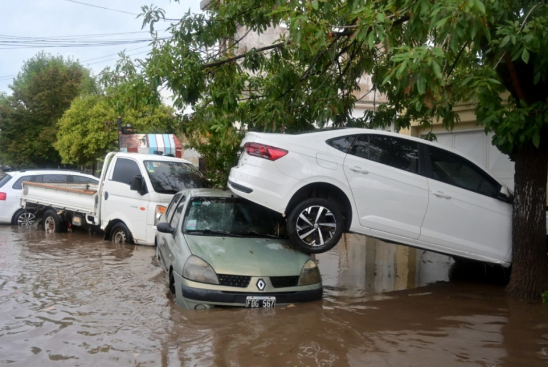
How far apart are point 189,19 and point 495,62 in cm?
563

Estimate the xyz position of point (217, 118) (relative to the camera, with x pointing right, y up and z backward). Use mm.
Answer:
(-989, 1131, -9336)

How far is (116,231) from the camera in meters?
11.5

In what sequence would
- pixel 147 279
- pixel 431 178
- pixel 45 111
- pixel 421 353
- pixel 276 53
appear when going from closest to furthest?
pixel 421 353, pixel 431 178, pixel 147 279, pixel 276 53, pixel 45 111

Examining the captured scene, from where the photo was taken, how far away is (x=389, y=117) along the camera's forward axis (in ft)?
32.9

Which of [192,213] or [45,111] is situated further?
[45,111]

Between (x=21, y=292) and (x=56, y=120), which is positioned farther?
(x=56, y=120)

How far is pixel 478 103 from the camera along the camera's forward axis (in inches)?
260

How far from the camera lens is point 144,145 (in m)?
21.7

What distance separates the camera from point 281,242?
7.05m

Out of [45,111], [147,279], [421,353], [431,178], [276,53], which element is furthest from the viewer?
[45,111]

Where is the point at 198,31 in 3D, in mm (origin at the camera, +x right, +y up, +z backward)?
(-1401, 2829, -9953)

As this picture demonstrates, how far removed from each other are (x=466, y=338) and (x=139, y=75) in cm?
713

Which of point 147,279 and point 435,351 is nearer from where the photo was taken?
point 435,351

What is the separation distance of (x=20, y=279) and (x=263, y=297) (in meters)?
4.42

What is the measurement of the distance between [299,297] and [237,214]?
1.59 metres

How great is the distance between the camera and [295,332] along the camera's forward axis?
5590mm

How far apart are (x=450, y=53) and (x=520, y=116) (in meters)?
1.17

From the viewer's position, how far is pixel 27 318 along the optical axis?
6320 mm

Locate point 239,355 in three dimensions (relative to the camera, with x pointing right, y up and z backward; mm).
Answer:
(-320, -1615, -5027)

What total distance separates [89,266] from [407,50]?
6508 millimetres

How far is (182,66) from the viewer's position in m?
9.45

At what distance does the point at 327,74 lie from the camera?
9.35 meters
